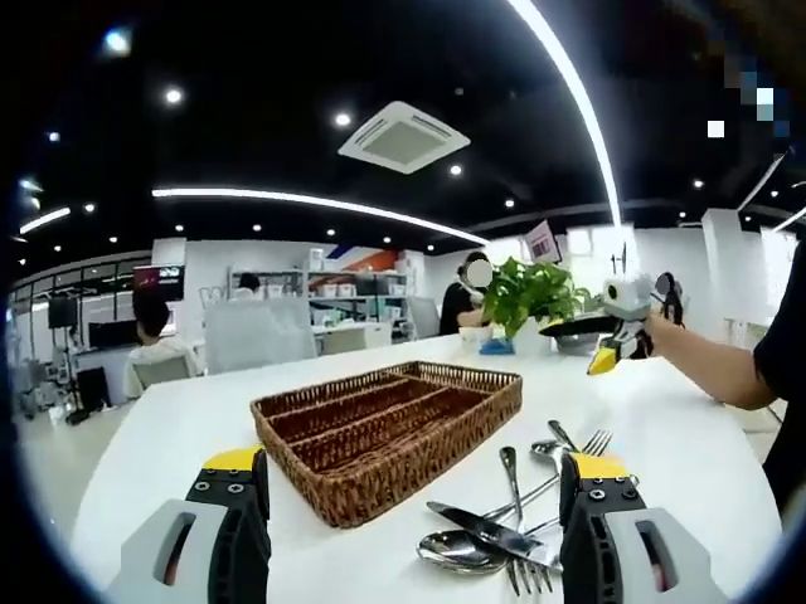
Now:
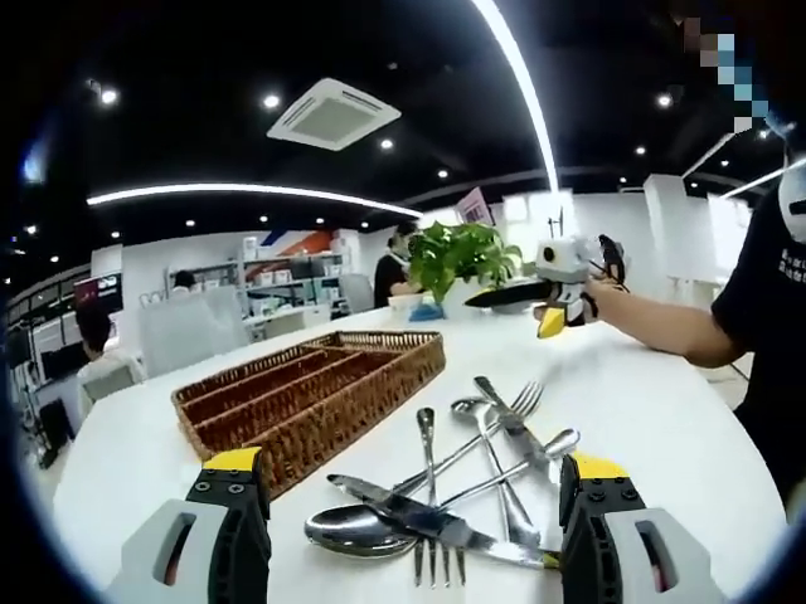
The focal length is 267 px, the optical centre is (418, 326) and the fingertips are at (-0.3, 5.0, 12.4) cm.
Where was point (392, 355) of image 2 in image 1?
[478, 394]
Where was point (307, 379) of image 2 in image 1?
[399, 409]
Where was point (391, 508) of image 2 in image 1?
[487, 534]
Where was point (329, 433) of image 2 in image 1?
[427, 464]
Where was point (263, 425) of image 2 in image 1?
[356, 449]
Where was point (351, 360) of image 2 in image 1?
[439, 394]
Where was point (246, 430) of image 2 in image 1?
[338, 453]
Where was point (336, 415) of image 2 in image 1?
[436, 449]
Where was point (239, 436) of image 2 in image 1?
[331, 457]
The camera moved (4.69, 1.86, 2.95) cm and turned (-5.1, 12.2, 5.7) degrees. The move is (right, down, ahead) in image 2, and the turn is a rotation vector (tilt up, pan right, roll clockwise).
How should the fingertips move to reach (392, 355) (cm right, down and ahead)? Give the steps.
In image 1: (478, 394)
Lens distortion: too large to triangulate
Depth ≈ 34.5 cm
Right of the camera = (x - centre x) * depth / focal length = (392 - 418) * 34.5 / 267 = -3.4 cm
Down from the camera = (y - centre y) * depth / focal length = (355 - 326) * 34.5 / 267 = 3.7 cm
From the fingertips = (right, down, depth) - fingertips = (-3.4, 3.7, 34.5) - (-0.3, 5.0, 12.4) = (-3.1, -1.3, 22.1) cm
Between the fingers? no
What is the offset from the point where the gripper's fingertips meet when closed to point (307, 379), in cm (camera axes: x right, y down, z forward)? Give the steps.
In image 1: (399, 409)
Lens distortion: too large to triangulate
Depth ≈ 28.9 cm
Right of the camera ≈ -12.9 cm
Down from the camera ≈ 6.2 cm
From the fingertips = (right, down, depth) - fingertips = (-12.9, 6.2, 28.9) - (-0.3, 5.0, 12.4) = (-12.6, 1.2, 16.5) cm
Between the fingers? no
